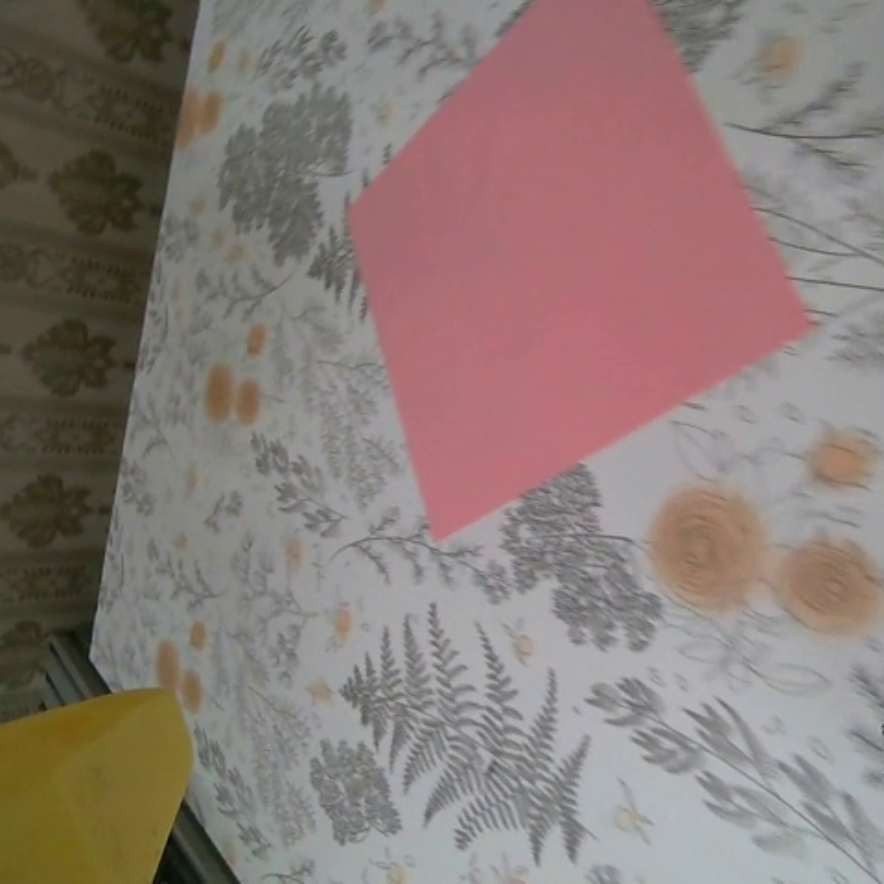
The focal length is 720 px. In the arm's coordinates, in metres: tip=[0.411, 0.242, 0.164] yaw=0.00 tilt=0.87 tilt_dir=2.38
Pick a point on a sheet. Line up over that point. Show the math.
Sheet: pixel (566, 258)
Going straight down, the gripper lands at: (877, 604)
Gap right in the image: about -0.108 m
Gap up in the image: about 0.130 m
Image right, in the arm's axes = (cos(yaw), sin(yaw)) = (cos(0.00), sin(0.00)) = (1.000, 0.000)
Image up, in the arm's axes = (-sin(yaw), cos(yaw)) = (0.000, 1.000)
Move = gap right * image right + gap up * image up = -0.108 * (1.000, 0.000) + 0.130 * (0.000, 1.000) = (-0.108, 0.130) m
Target = tip + move = (0.411, 0.242) + (-0.108, 0.130) = (0.303, 0.372) m
Length of the move = sqrt((-0.108)^2 + 0.130^2) = 0.169 m
Lined up to begin with (within 0.02 m)? 0.169 >= 0.02, so no
